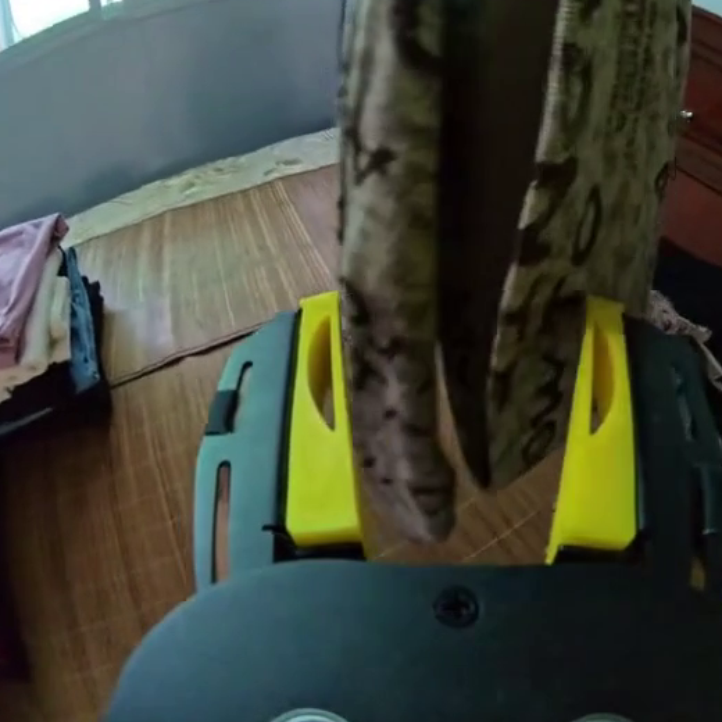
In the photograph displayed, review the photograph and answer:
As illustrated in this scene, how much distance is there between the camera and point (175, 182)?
1320 mm

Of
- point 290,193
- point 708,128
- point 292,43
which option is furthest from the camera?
point 292,43

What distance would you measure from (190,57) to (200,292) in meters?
1.552

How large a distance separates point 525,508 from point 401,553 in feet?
0.597

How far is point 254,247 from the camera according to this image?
3.276 feet

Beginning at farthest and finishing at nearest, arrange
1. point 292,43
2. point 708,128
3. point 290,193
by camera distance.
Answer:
point 292,43
point 290,193
point 708,128

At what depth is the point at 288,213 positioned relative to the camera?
109.5cm

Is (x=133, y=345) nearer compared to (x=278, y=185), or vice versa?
(x=133, y=345)

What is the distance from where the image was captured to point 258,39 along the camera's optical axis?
160.2cm

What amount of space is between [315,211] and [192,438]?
712 millimetres

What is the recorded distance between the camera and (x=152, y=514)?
591 mm

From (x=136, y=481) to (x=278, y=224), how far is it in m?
0.743

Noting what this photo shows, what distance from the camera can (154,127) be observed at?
1.716 metres

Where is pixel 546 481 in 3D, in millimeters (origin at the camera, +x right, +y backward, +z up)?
(264, -526, -187)

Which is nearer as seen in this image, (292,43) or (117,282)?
(117,282)

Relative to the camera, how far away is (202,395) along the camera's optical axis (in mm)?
726

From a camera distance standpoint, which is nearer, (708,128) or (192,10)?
(708,128)

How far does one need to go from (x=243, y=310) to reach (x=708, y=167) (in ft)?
3.870

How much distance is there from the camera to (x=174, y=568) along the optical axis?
1.755 feet

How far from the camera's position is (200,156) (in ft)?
6.310

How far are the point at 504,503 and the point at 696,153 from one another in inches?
37.64

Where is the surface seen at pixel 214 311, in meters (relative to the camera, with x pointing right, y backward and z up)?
(-0.331, -0.861, 0.101)

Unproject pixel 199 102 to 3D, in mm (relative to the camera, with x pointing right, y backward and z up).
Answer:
(-929, -1719, 1283)
